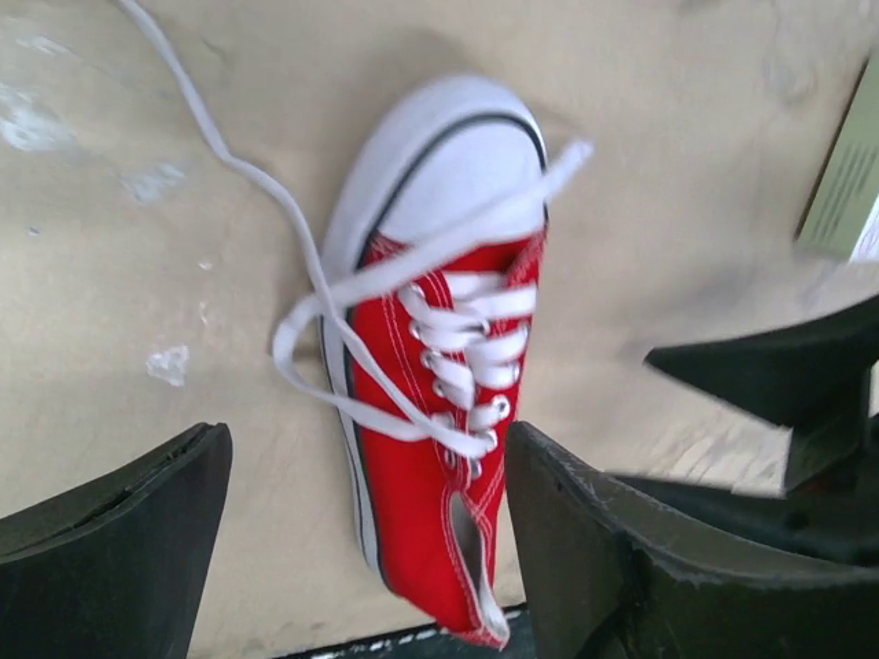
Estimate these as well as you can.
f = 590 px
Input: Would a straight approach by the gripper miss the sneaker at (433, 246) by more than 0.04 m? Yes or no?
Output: no
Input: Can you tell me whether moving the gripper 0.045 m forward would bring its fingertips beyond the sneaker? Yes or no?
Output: no
